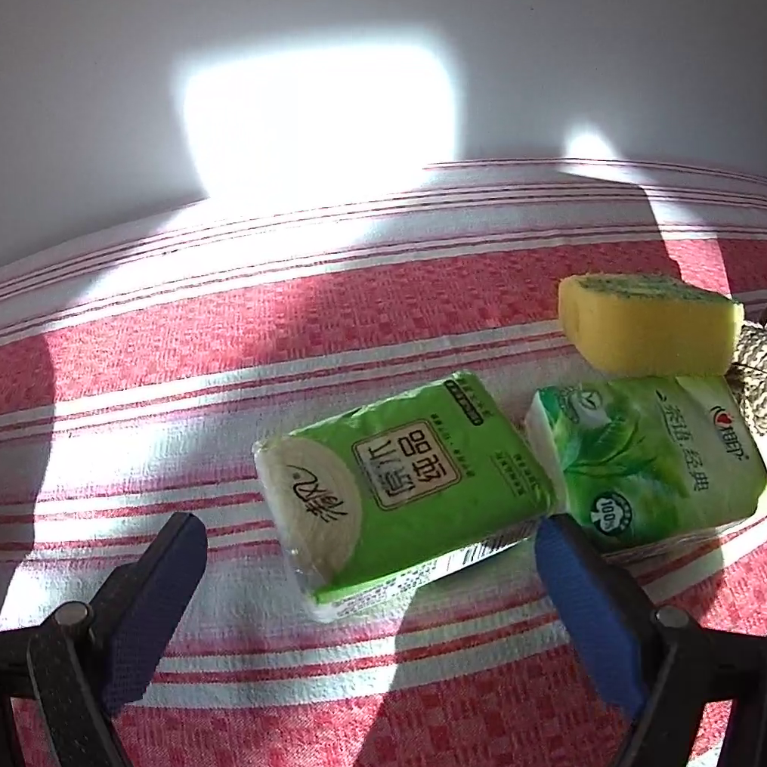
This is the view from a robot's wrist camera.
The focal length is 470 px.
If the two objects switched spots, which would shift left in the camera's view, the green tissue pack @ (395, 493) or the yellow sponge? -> the yellow sponge
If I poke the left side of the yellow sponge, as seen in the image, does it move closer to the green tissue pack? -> no
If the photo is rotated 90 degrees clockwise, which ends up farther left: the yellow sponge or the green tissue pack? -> the green tissue pack
